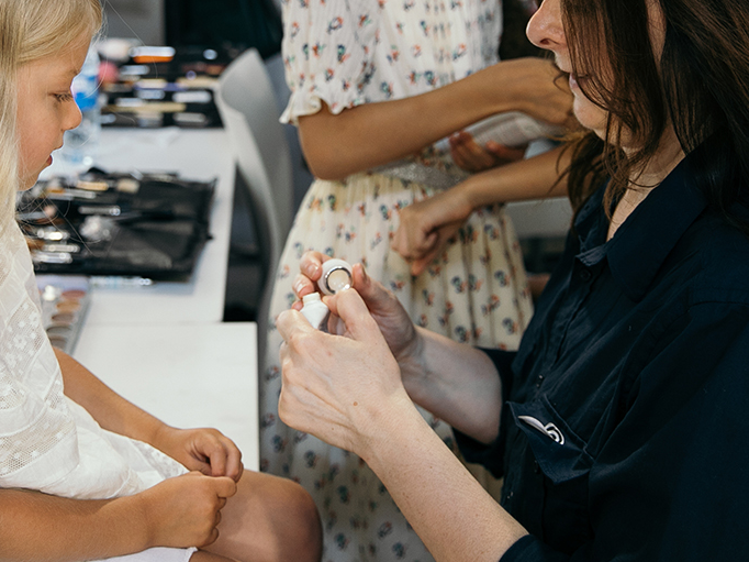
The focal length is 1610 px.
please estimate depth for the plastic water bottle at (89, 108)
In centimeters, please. 230.8 cm
